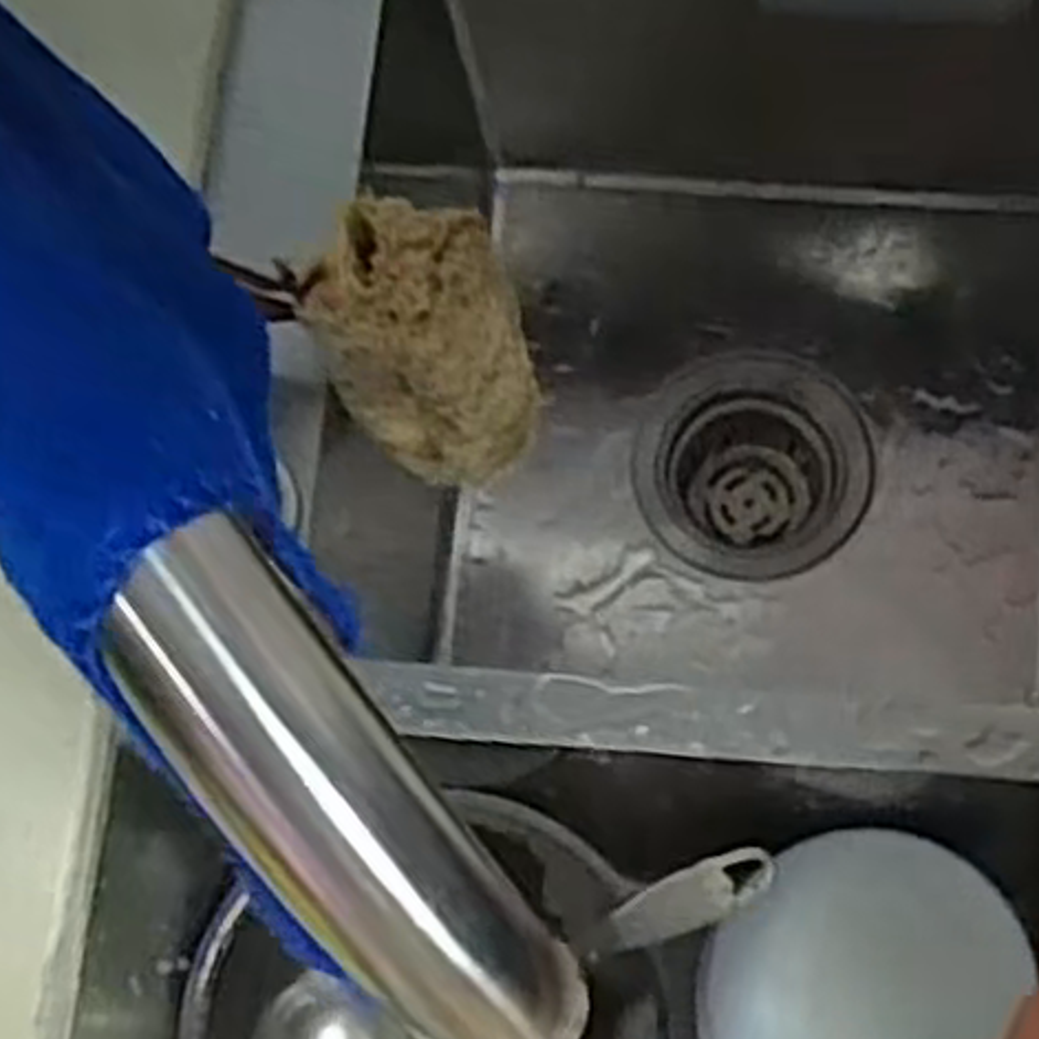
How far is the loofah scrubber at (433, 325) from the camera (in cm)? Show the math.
Edge pixels: (360, 195), (479, 487)
Physical size ≈ 10.9 cm
Apparent size = sqrt((479 - 360)^2 + (487 - 195)^2) = 315 px
Focal length ≈ 1600 px
Distance = focal length * physical size / apparent size = 1600 * 10.9 / 315 = 55.4 cm
